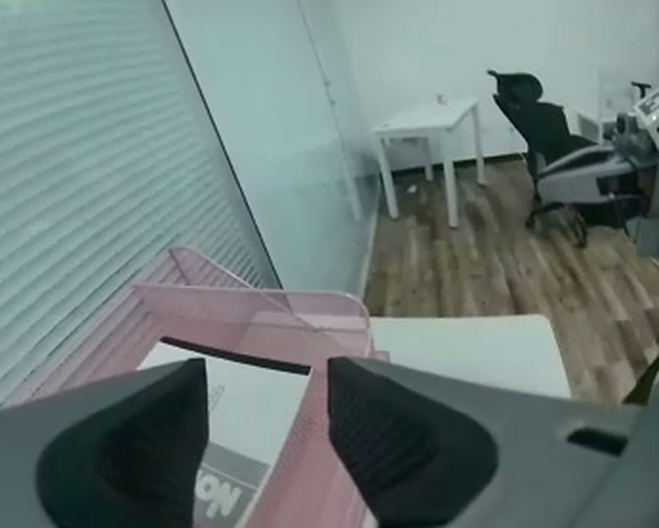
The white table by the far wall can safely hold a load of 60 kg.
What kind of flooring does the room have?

Wood-look planks

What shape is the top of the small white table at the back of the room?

The tabletop is rectangular.

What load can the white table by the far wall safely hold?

60 kg

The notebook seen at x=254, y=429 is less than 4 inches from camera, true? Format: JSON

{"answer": false}

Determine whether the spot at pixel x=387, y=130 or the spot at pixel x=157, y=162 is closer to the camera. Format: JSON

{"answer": "spot at pixel x=157, y=162"}

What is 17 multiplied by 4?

68

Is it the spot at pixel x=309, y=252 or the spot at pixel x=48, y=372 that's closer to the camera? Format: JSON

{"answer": "spot at pixel x=48, y=372"}

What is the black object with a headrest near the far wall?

It is an office chair.

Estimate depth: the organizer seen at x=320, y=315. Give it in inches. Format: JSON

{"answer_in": 10.7}

